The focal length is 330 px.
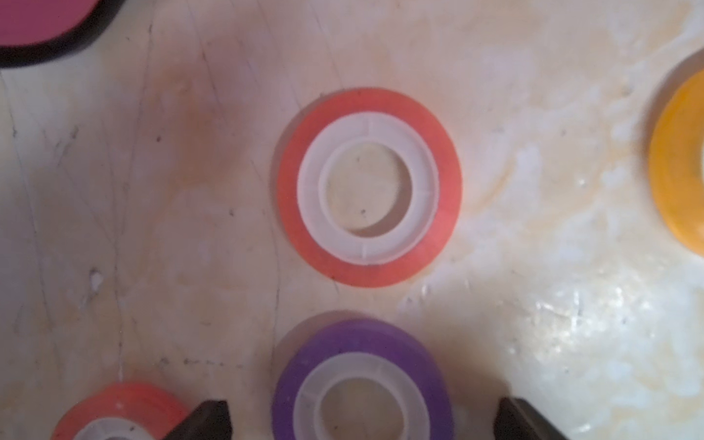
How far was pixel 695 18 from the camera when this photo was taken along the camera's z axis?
85 mm

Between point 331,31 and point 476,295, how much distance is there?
0.08 metres

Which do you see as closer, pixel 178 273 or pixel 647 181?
pixel 647 181

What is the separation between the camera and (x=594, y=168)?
8.9cm

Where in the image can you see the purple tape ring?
(363, 419)

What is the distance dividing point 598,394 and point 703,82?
0.08 meters

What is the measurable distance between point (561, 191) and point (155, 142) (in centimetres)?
12.4

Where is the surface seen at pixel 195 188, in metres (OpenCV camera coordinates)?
(-0.050, -0.009, 0.107)

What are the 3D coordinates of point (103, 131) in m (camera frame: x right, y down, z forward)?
(-0.082, -0.027, 0.111)

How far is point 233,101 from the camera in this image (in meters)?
0.10

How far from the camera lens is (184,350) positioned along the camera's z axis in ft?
0.36

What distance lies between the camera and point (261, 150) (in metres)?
0.10

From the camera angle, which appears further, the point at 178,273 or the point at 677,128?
the point at 178,273

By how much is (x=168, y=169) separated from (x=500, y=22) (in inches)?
4.25

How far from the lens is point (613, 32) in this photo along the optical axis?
3.45 inches

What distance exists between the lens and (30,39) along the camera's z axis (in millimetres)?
95

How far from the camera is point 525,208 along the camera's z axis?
92mm
